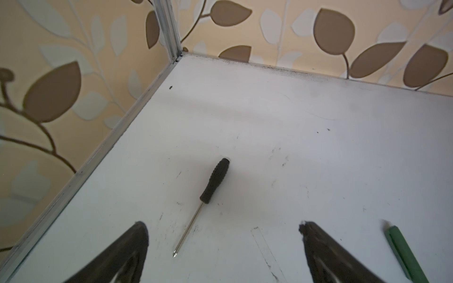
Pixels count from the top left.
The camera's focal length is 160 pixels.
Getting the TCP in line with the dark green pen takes twenty-three centimetres to the right and thirteen centimetres down.
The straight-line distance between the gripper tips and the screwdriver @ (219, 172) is sixteen centimetres.
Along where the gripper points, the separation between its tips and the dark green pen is four centimetres.
